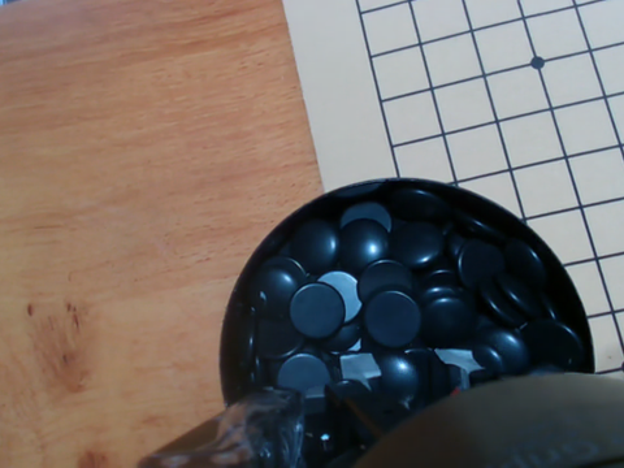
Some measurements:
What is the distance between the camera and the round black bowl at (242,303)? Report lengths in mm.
220 mm
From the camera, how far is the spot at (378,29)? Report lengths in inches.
11.0 in
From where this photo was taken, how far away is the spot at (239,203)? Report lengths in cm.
27.3 cm
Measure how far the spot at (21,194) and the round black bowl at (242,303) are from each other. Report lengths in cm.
14.1 cm
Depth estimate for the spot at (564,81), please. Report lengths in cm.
26.5 cm
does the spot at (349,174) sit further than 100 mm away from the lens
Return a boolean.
true
